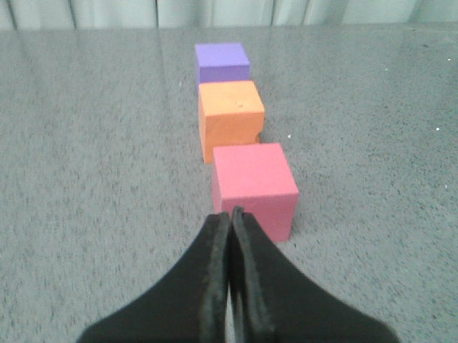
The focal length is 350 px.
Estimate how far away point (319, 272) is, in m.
0.28
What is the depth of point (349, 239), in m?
0.30
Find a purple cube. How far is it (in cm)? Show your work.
Pixel: (220, 61)
Edges: (196, 65), (249, 62)
Apparent size = √((249 - 196)² + (65 - 62)²) = 53 px
Actual size ≈ 6.3 cm
Distance from the camera = focal length × actual size / apparent size = 350 × 6.3 / 53 = 41.6 cm
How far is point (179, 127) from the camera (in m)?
0.42
